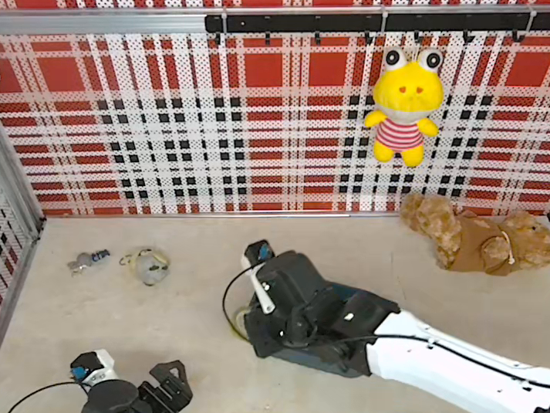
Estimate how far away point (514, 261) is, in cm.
106.8
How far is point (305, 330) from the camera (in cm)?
65.4
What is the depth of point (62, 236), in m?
1.229
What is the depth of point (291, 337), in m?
0.691
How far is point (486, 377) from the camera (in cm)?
51.9
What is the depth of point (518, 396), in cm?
49.6
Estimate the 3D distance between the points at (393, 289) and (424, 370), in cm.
57.8
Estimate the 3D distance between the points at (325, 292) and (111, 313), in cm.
58.8
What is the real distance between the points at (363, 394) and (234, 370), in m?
0.230
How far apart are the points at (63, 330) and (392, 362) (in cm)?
72.1
